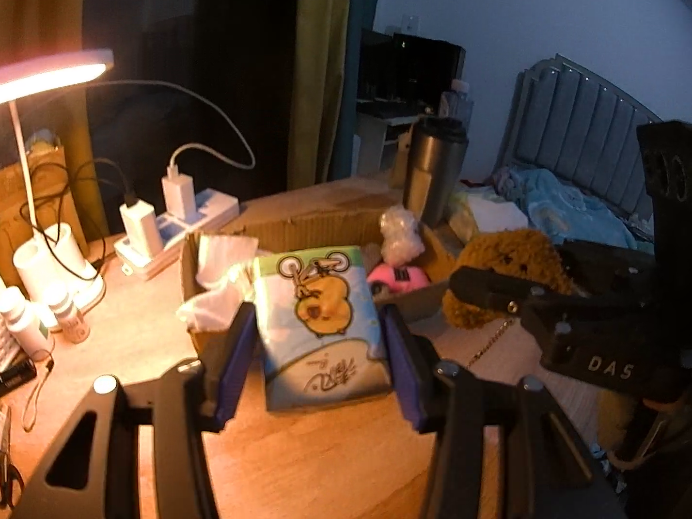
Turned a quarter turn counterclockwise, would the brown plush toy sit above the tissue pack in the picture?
yes

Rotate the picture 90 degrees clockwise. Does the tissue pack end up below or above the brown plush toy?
above

